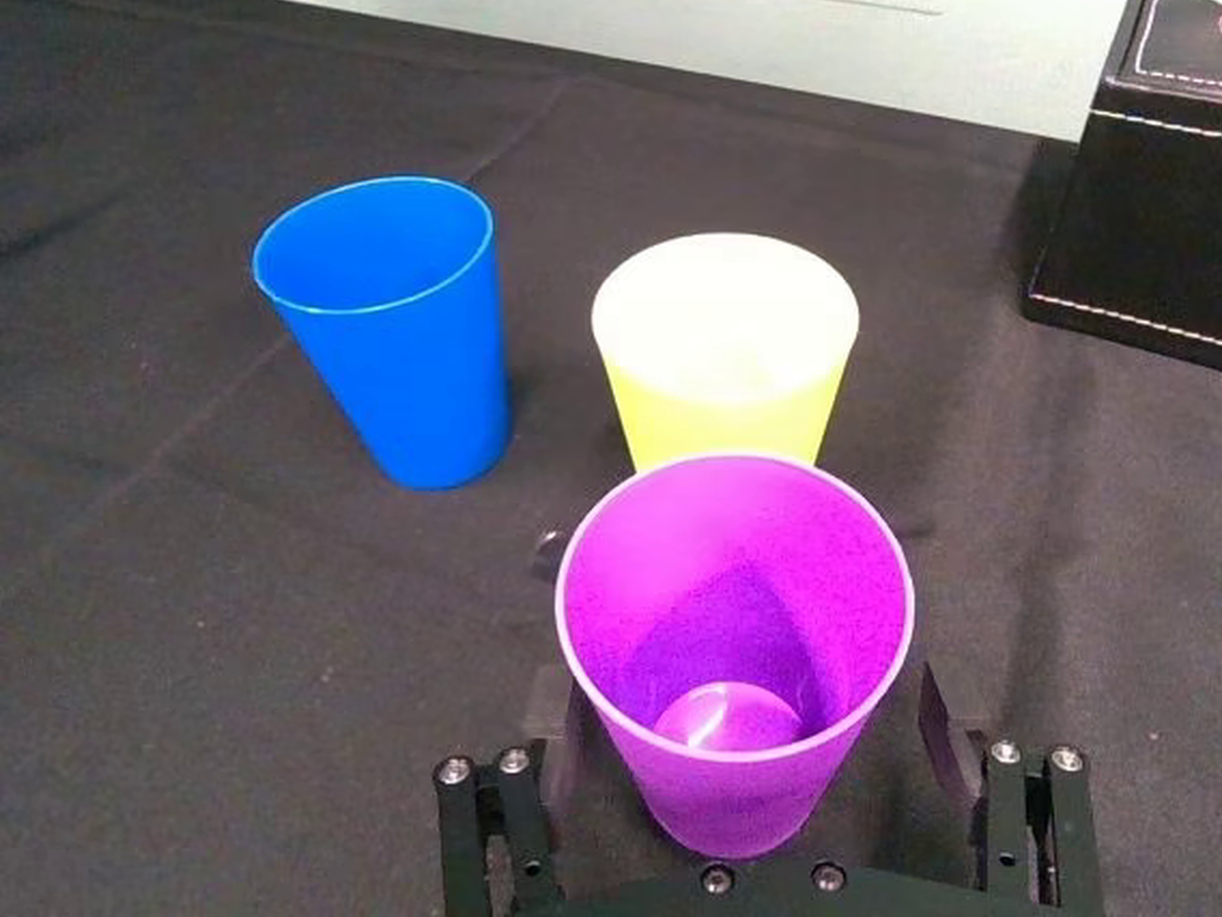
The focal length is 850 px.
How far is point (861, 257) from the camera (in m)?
0.36
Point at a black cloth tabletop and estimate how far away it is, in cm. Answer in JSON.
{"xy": [194, 595], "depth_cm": 24.8}
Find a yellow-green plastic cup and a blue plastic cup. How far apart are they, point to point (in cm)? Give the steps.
Yellow-green plastic cup: pixel (728, 367), depth: about 24.6 cm
Blue plastic cup: pixel (394, 328), depth: about 21.7 cm
Difference across the image: about 8.7 cm
Depth difference = 24.6 - 21.7 = 2.9 cm
Total distance = sqrt(difference across the image^2 + depth difference^2) = sqrt(8.7^2 + 2.9^2) = 9.2 cm
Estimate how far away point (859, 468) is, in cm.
27.8
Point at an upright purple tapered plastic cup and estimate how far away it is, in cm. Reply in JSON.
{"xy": [732, 638], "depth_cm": 20.8}
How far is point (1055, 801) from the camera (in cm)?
14.3
